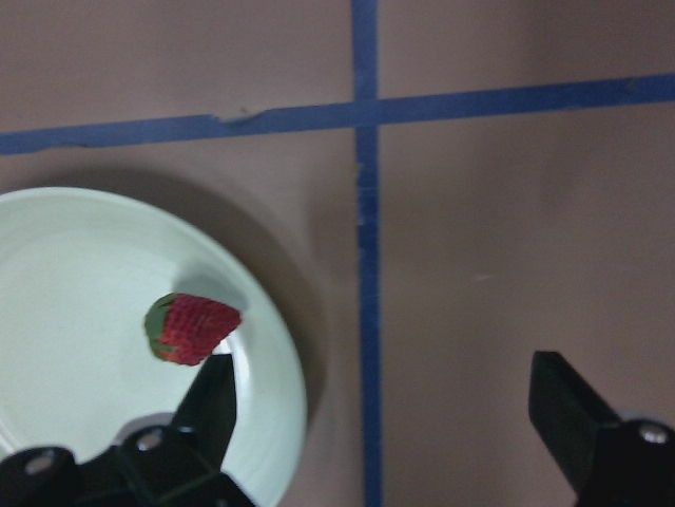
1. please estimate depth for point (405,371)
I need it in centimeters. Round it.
roughly 23 centimeters
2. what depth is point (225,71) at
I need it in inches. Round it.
roughly 8 inches
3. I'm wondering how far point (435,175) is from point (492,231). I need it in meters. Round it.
roughly 0.03 meters
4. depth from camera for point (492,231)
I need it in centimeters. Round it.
roughly 21 centimeters
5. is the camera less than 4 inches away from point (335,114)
no
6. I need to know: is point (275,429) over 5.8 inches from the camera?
yes
